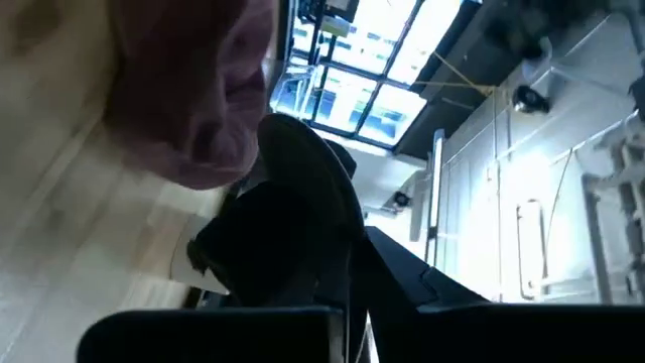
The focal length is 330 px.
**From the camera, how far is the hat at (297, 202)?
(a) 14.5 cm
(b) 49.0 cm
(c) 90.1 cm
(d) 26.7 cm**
a

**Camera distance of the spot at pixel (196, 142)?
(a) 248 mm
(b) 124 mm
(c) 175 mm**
a

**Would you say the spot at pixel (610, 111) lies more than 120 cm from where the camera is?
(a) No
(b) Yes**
b

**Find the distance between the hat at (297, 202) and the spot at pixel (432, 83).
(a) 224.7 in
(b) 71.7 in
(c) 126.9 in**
c

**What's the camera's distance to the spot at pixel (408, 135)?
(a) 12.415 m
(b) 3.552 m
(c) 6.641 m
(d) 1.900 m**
b

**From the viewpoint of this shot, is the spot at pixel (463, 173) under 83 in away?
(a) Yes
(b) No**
b

